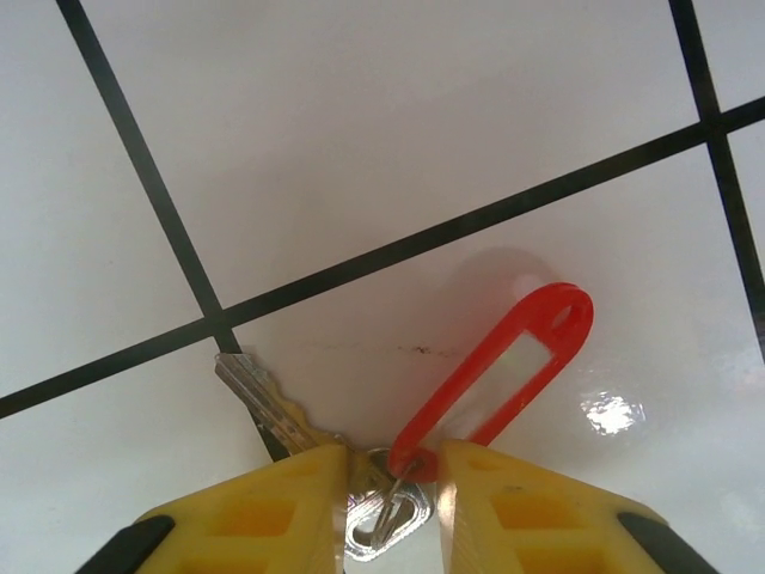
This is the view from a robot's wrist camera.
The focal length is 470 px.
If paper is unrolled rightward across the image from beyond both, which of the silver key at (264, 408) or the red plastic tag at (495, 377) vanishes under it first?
the silver key
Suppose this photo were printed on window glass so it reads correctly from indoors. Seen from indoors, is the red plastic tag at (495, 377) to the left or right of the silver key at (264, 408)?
right
